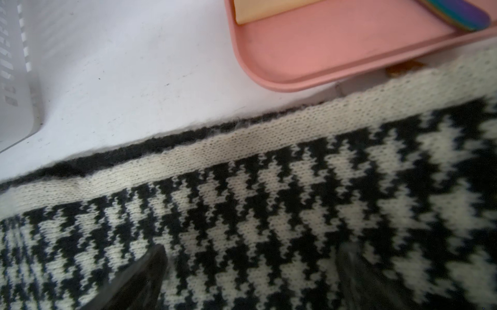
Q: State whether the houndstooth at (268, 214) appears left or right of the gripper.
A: Right
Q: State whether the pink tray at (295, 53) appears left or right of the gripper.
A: Right
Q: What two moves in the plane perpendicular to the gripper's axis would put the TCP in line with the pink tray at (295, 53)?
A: Right 29 mm, then up 92 mm
